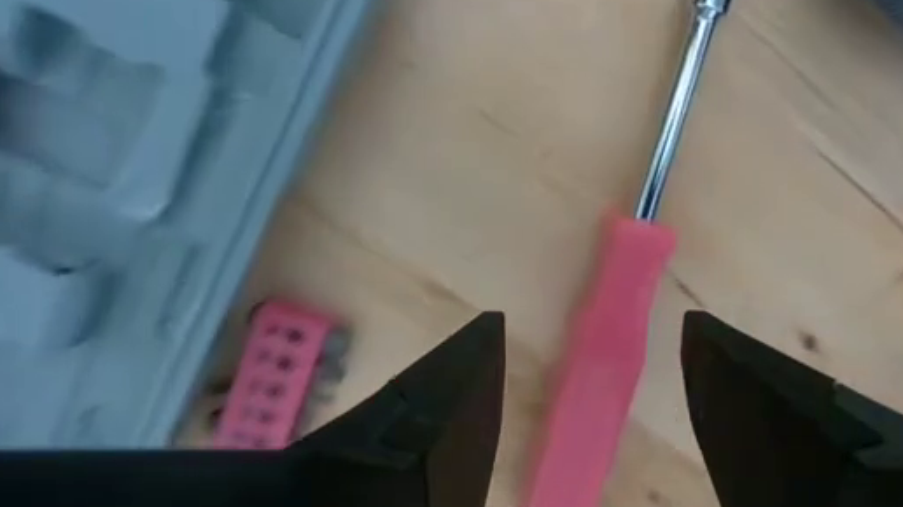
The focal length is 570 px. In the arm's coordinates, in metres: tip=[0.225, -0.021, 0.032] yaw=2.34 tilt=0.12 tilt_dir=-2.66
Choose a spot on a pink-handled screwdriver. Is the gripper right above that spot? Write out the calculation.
Pink-handled screwdriver: at (602, 362)
Going straight down, the gripper lands at: (573, 269)
Offset right in the picture ≈ 0.007 m
Offset up in the picture ≈ -0.024 m
Picture right, in the arm's axes = (cos(yaw), sin(yaw)) = (cos(2.34), sin(2.34)) = (-0.696, 0.718)
Picture up, in the arm's axes = (-sin(yaw), cos(yaw)) = (-0.718, -0.696)
Move = offset right * picture right + offset up * picture up = 0.007 * (-0.696, 0.718) + (-0.024) * (-0.718, -0.696) = (0.012, 0.022) m
New position = tip + move = (0.225, -0.021) + (0.012, 0.022) = (0.237, 0.001) m
Length of the move = sqrt(0.012^2 + 0.022^2) = 0.025 m
Lined up (within 0.02 m)? 0.025 >= 0.02, so no
